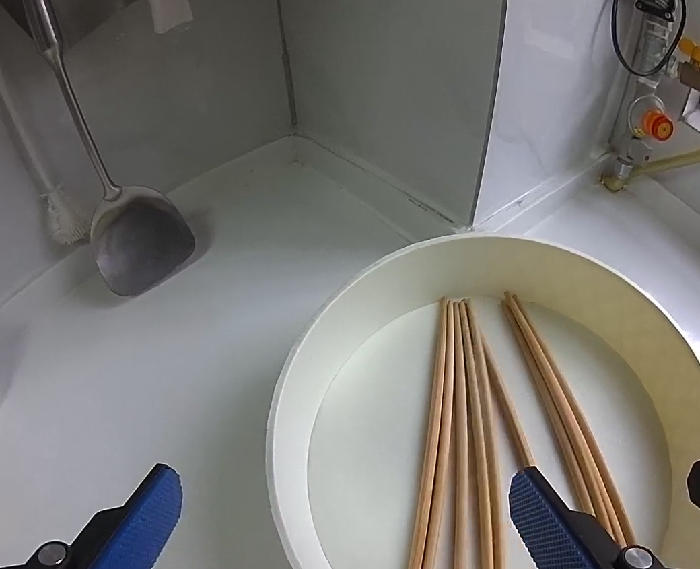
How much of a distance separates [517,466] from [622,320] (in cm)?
14.4

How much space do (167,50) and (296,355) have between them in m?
0.330

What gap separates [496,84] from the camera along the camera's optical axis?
0.828ft

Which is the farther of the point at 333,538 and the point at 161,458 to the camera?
the point at 161,458

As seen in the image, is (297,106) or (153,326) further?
(297,106)

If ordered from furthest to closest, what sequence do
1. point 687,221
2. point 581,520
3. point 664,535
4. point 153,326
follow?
point 687,221
point 153,326
point 664,535
point 581,520

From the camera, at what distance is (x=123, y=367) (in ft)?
1.047

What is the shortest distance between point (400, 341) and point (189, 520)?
19.8 cm

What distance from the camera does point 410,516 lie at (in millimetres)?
211

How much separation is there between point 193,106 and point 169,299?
20.6 centimetres

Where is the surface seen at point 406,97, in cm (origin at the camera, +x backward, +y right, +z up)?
(-32.6, 4.8, 16.2)

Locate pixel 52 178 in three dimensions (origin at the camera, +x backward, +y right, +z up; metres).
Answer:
(-0.317, -0.285, 0.116)

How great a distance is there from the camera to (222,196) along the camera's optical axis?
0.465m

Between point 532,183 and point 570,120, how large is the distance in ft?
0.271

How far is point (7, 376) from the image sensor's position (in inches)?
12.50

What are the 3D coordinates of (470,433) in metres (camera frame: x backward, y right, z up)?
(-0.243, 0.078, -0.093)

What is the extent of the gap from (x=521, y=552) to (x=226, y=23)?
1.680 ft

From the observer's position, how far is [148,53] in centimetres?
32.0

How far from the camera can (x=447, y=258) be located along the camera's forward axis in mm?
290

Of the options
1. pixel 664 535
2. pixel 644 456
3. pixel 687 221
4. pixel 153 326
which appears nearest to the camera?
pixel 664 535

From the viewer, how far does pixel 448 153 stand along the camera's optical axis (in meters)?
0.326

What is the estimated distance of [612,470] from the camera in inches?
8.58

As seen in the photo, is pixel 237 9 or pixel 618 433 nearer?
pixel 618 433
